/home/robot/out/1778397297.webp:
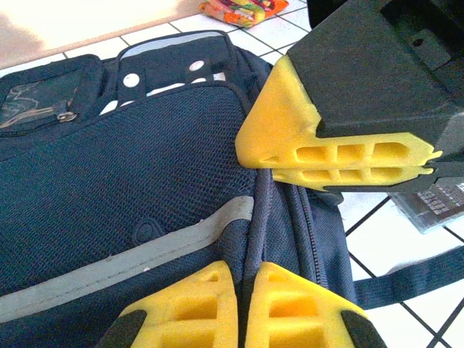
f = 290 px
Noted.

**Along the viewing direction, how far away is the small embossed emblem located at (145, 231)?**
I'd estimate 0.135 m.

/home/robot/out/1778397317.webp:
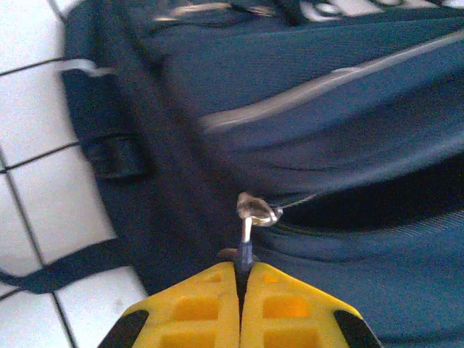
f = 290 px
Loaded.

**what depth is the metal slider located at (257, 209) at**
I'd say 0.092 m.

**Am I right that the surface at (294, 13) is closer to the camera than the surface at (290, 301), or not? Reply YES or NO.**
NO

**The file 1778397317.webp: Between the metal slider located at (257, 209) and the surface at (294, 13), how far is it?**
Around 0.224 m.

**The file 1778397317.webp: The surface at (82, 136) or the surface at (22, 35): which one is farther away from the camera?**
The surface at (22, 35) is more distant.

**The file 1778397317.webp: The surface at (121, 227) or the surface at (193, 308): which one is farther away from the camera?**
The more distant is the surface at (121, 227).

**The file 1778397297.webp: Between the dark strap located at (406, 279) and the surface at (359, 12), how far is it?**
I get 0.234 m.

